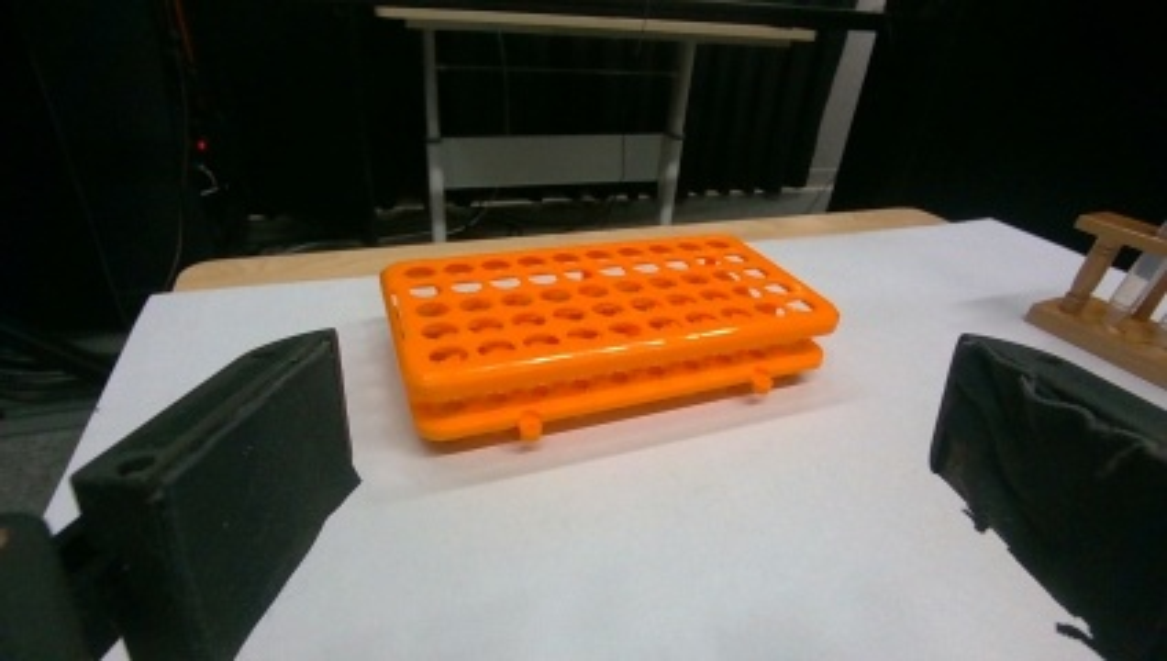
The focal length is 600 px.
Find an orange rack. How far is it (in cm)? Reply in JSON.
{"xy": [557, 334], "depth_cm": 30.2}
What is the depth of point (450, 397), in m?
0.270
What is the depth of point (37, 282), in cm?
116.3
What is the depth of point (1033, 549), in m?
0.074
